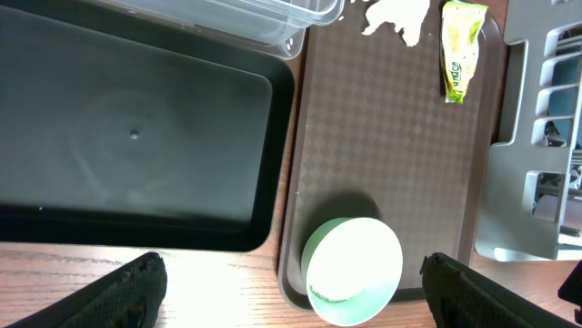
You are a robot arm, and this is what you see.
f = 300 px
Does the black tray located at 146,108 lie on the left-hand or right-hand side of the gripper?
left

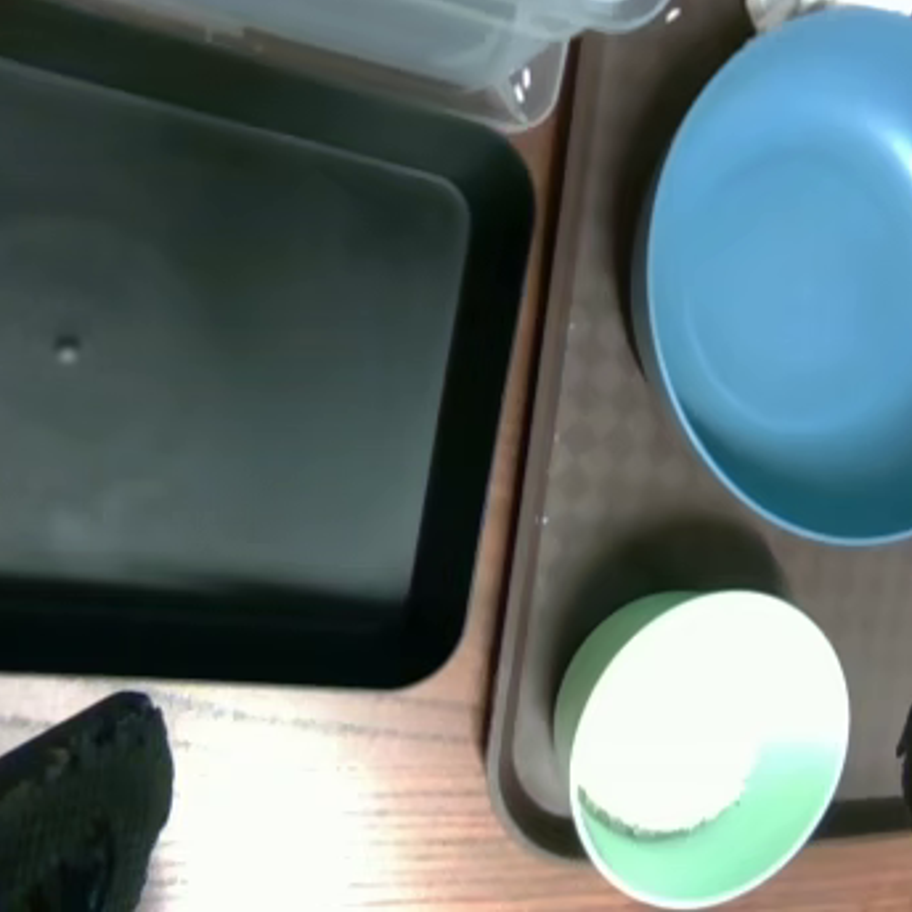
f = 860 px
Does the black tray located at 99,287 lie on the left-hand or right-hand side of the gripper?
left

